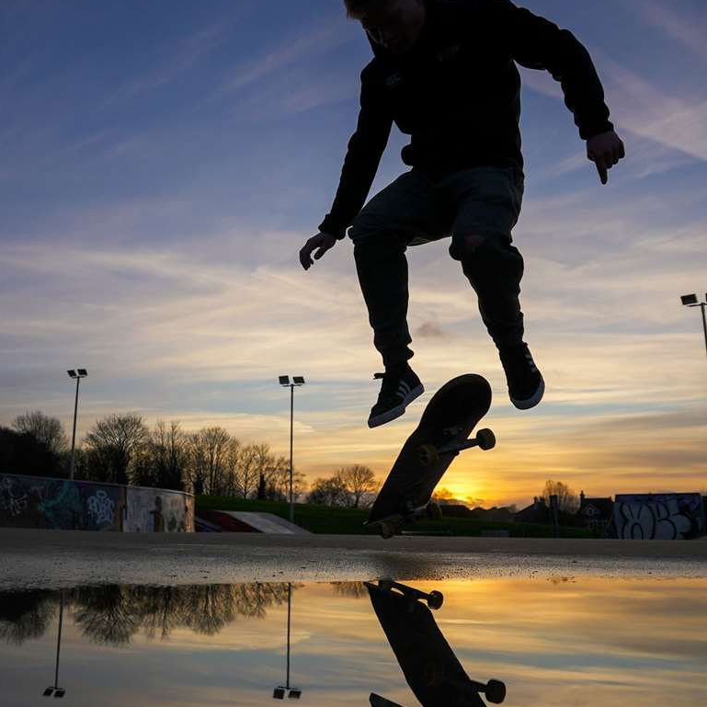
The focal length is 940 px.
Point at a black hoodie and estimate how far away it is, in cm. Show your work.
Position in the image: (461, 95)
Opposite edges: (321, 222), (571, 36)
Size in pixels = √((571 − 321)² + (222 − 36)²) = 312 px
True size ≈ 93.0 cm
Distance = focal length × true size ÷ size in pixels = 940 × 93.0 ÷ 312 = 280.2 cm
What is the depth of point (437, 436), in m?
3.046
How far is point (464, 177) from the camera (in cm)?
275.0
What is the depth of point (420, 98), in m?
2.824
